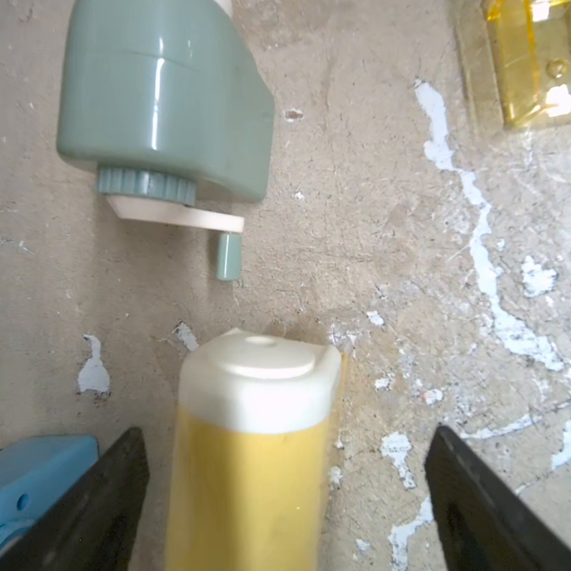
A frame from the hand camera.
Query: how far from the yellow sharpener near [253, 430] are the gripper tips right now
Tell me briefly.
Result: The distance from the fingertips to the yellow sharpener near [253, 430] is 11 mm.
